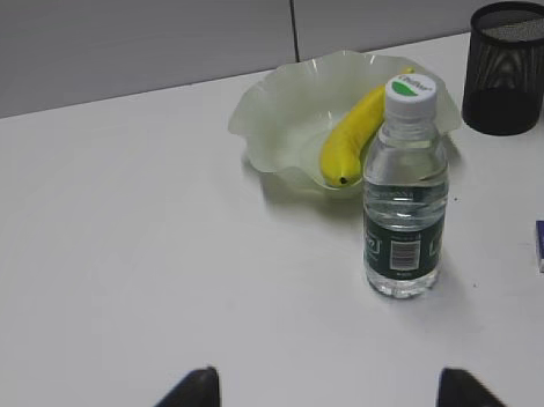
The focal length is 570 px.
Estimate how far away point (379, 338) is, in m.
0.42
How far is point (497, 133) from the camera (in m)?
0.57
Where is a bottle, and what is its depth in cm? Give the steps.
Location: (404, 174)
Endpoints: (365, 186), (448, 186)
Apparent span = 448 - 365 = 83 px
True span ≈ 5.5 cm
Depth = focal length · true span / apparent span = 570 · 5.5 / 83 = 37.8 cm
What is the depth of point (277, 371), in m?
0.41
